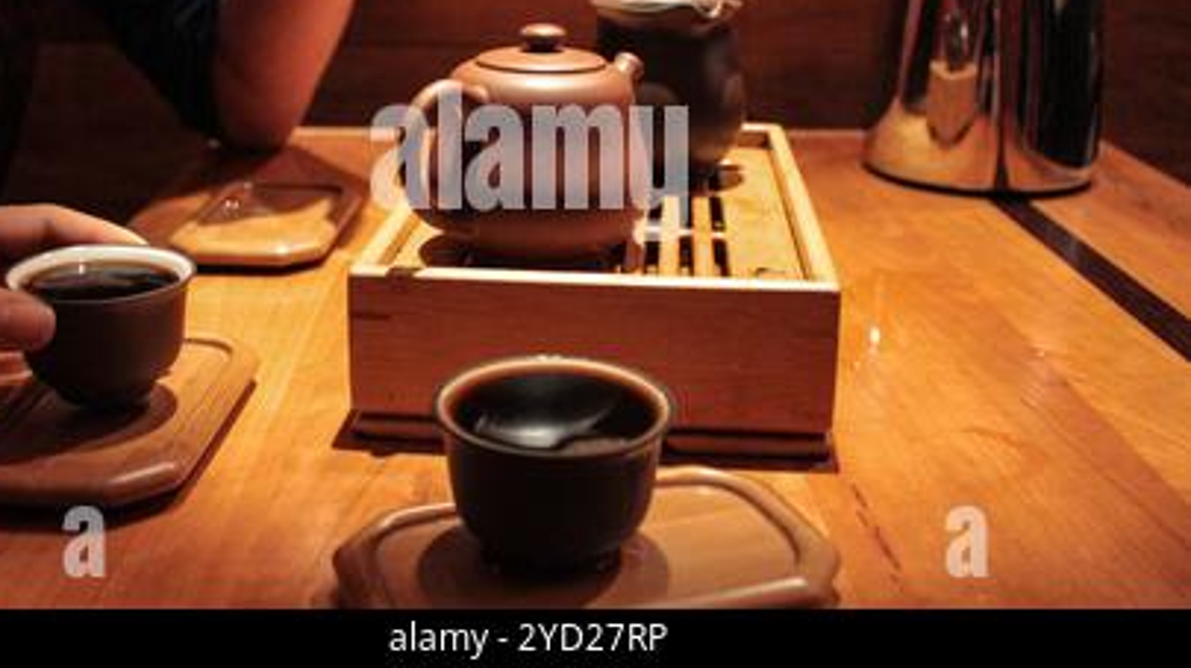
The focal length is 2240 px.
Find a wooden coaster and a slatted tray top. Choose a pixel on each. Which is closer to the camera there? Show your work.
Wooden coaster: pixel (654, 563), depth ≈ 68.6 cm
Slatted tray top: pixel (627, 307), depth ≈ 77.4 cm
Comparison: 68.6 < 77.4
Closer: wooden coaster
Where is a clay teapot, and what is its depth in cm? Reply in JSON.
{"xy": [533, 154], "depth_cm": 78.4}
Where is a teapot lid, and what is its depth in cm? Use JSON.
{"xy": [542, 54], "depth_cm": 81.3}
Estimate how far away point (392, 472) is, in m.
0.764
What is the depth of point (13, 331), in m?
0.732
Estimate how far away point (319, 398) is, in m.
0.820
